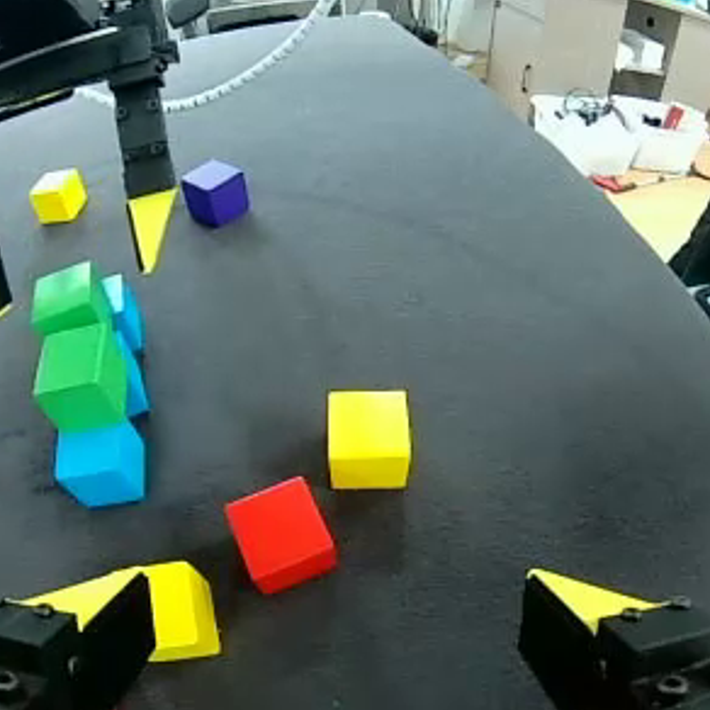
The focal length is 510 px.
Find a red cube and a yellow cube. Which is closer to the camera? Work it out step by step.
Red cube: pixel (275, 523), depth: about 17.3 cm
Yellow cube: pixel (368, 421), depth: about 19.4 cm
Depths: 17.3 < 19.4
Closer: red cube
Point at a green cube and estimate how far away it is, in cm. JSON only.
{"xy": [81, 373], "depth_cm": 17.6}
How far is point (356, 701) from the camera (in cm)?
16.0
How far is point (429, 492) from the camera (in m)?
0.208
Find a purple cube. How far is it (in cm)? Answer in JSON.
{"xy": [217, 186], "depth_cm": 29.3}
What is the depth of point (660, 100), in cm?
173.1
